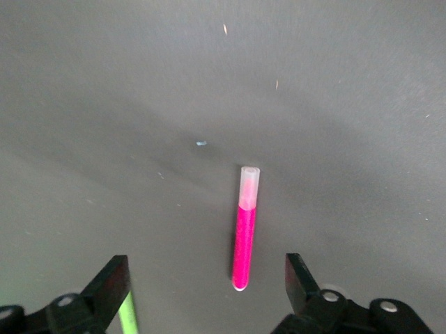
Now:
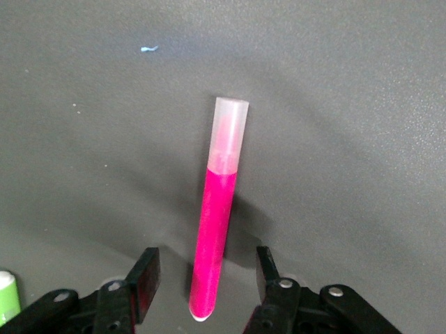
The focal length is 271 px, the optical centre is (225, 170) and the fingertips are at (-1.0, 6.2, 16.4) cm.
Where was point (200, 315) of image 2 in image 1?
[239, 286]
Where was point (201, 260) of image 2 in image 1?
[237, 258]
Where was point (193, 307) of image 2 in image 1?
[235, 282]
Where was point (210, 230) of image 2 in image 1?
[243, 239]
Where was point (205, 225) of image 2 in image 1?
[240, 237]
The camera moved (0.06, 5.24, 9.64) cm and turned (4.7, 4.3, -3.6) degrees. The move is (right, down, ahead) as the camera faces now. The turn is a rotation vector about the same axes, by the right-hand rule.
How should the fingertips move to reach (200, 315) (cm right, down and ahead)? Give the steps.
Match in image 1: (239, 286)
Lens distortion: small
Without the rotation = (239, 286) rotated by (-4.7, -4.3, 3.6) degrees = (210, 313)
Shift in x = 210 - 200 = 10 px
Pixels from centre = 210 - 225 = -15 px
Depth = (focal length * move right - pixels from centre * move ahead) / shift = (271 * 0.06 - (-15) * 9.64) / 10 = (16.26 - (-144.6)) / 10 = 160.86 / 10 = 16.1 cm
Right of the camera = (x - centre x) * depth / focal length = (200 - 225) * 16.1 / 271 = -1.5 cm
Down from the camera = (y - centre y) * depth / focal length = (315 - 170) * 16.1 / 271 = 8.6 cm
Offset = (right, down, depth) - fingertips = (-1.5, 8.6, 16.1) - (-1.0, 6.2, 16.4) = (-0.5, 2.4, -0.3) cm
Would the fingertips close on that exact spot? no
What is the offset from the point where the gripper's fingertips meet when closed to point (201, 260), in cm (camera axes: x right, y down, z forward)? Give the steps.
Match in image 1: (237, 258)
Lens distortion: small
Without the rotation = (237, 258) rotated by (-4.7, -4.3, 3.6) degrees = (210, 283)
Shift in y = 283 - 260 = 23 px
Pixels from centre = 283 - 170 = 113 px
Depth = (focal length * move down - pixels from centre * move ahead) / shift = (271 * 5.24 - 113 * 9.64) / 23 = (1420.04 - 1089.32) / 23 = 330.72 / 23 = 14.4 cm
Right of the camera = (x - centre x) * depth / focal length = (201 - 225) * 14.4 / 271 = -1.3 cm
Down from the camera = (y - centre y) * depth / focal length = (260 - 170) * 14.4 / 271 = 4.8 cm
Offset = (right, down, depth) - fingertips = (-1.3, 4.8, 14.4) - (-1.0, 6.2, 16.4) = (-0.3, -1.4, -2.0) cm
Would the fingertips close on that exact spot? maybe
